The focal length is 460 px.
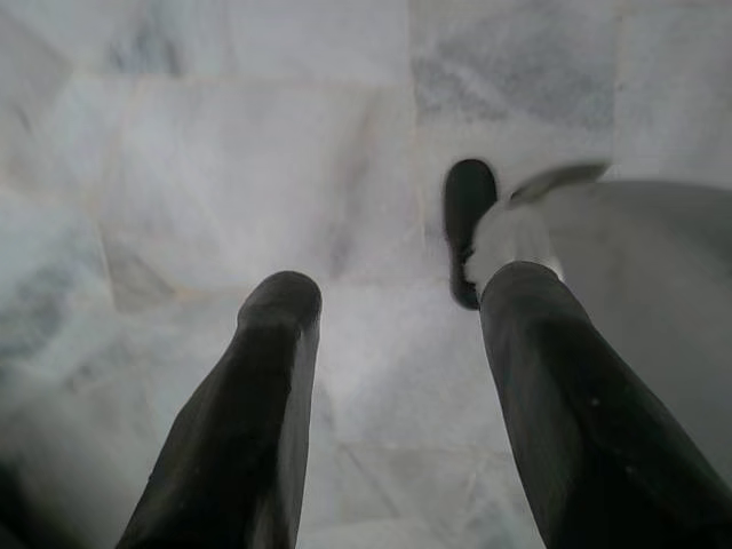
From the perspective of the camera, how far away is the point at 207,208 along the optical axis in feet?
2.024

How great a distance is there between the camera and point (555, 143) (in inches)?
22.33

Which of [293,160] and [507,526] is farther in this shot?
[507,526]

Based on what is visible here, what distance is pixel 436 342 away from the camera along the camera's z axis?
62.9 cm

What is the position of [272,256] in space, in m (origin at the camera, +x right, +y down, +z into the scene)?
(-0.130, -0.029, 0.626)

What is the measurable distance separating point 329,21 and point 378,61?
0.075 metres

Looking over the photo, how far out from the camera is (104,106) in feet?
1.947

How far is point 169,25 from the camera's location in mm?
562

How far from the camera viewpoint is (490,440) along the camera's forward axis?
0.653m

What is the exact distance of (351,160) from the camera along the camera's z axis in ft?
1.927

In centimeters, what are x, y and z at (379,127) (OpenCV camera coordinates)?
(1.5, -19.0, 57.6)

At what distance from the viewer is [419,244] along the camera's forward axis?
1.986 feet

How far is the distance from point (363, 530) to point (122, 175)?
0.645 m

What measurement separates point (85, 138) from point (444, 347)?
562 millimetres

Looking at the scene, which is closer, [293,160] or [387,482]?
[293,160]

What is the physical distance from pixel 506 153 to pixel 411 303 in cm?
22.9

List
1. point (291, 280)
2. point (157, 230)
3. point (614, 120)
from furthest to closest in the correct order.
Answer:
point (157, 230), point (614, 120), point (291, 280)

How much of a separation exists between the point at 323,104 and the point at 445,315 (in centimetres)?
31.8

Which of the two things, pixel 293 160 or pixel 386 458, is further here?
pixel 386 458

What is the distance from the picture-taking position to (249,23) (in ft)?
1.825

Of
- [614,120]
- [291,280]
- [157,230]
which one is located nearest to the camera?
[291,280]

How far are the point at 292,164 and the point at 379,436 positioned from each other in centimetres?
41.0

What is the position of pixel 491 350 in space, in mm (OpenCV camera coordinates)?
(27, 16, 98)
